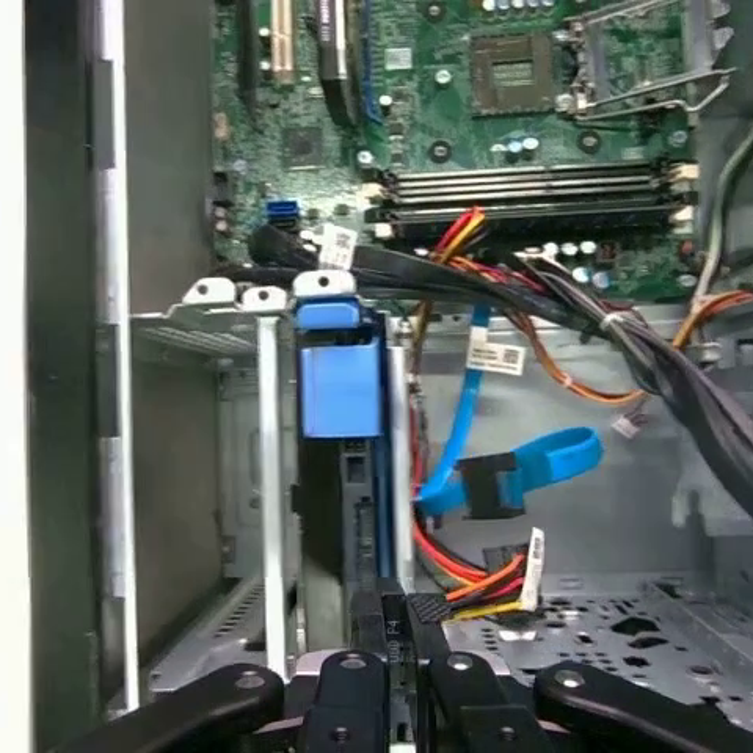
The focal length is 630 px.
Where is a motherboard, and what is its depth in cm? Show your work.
Position in the image: (378, 118)
Edges: (214, 150), (692, 150)
Apparent span = 692 - 214 = 478 px
Physical span: about 24.5 cm
Distance = focal length * physical span / apparent span = 630 * 24.5 / 478 = 32.3 cm
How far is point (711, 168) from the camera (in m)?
0.314
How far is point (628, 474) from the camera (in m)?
0.323
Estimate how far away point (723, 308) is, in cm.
27.7
